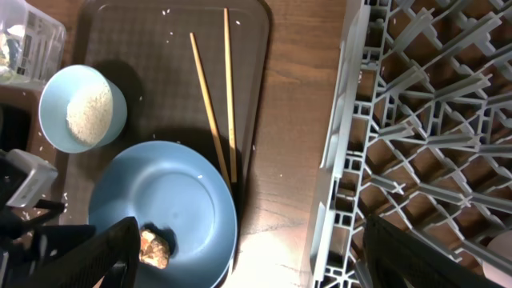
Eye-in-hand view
Prompt: Is the straight-line separation between the brown serving tray seen at <132, 43> and the gripper's fingertips at most 200mm? Answer yes or no.
Response: No.

Prompt: Is the robot hand farther left than the light-blue cup seen at <77, 77>? Answer yes or no.
Response: No.

Prompt: Would the gripper's fingertips be past the light-blue cup seen at <77, 77> after a 400mm push forward? Answer yes or no.
Response: Yes.

